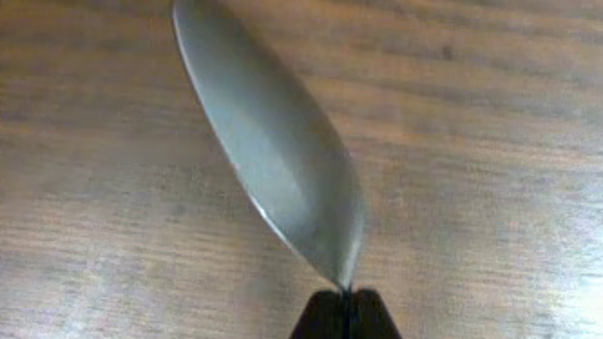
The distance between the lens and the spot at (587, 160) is ten centimetres.
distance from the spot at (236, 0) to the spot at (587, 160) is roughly six centimetres
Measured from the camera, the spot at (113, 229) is eleven centimetres away.
